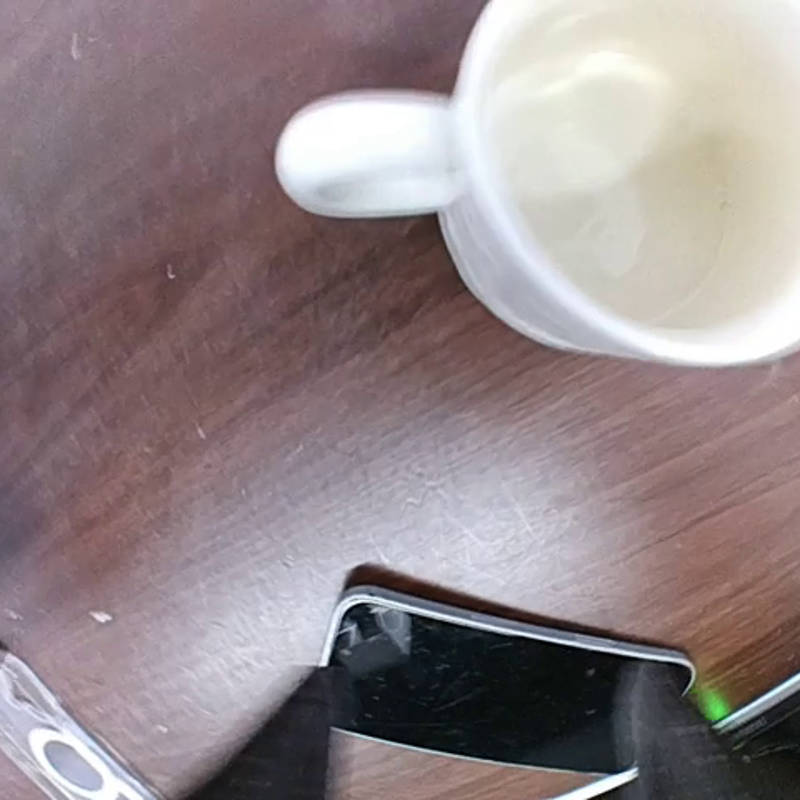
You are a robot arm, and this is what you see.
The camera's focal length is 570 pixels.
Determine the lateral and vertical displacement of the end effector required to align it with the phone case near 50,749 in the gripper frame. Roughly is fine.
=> In the gripper frame, pointing the fingers straight at the phone case near 50,749 calls for a shift of 24 centimeters left and 18 centimeters down.
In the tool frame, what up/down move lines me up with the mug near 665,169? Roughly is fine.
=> For the arm to point straight at the mug near 665,169, its up/down shift in the gripper frame is 9 centimeters up.
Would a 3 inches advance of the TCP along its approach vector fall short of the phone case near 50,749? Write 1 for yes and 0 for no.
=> 0
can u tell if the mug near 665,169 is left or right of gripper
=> To grasp the mug near 665,169, the jaws have to slide right.
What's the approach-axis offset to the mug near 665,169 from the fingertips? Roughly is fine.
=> Along the tool axis, the mug near 665,169 sits beyond the tool tip by 12 centimeters.
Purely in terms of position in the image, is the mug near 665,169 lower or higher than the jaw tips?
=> The mug near 665,169 is higher in the image.
